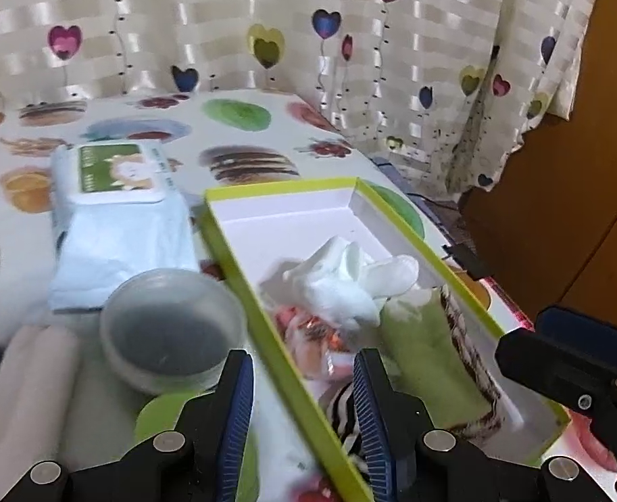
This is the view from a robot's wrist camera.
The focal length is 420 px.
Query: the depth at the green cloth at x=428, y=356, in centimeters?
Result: Maybe 23.8 centimeters.
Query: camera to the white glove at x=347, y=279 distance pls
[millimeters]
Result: 238 millimeters.
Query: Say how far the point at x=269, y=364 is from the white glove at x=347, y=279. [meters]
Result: Best guess: 0.070 meters.
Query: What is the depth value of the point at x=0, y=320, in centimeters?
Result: Maybe 21.5 centimeters.
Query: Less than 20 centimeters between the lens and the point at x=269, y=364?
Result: No.
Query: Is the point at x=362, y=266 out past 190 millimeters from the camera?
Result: Yes.
